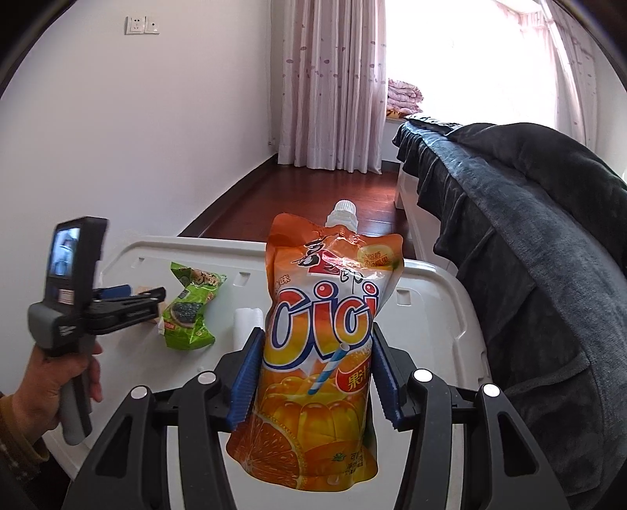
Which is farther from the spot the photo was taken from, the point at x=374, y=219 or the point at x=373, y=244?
the point at x=374, y=219
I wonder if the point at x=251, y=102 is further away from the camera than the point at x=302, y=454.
yep
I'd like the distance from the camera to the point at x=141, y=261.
14 in
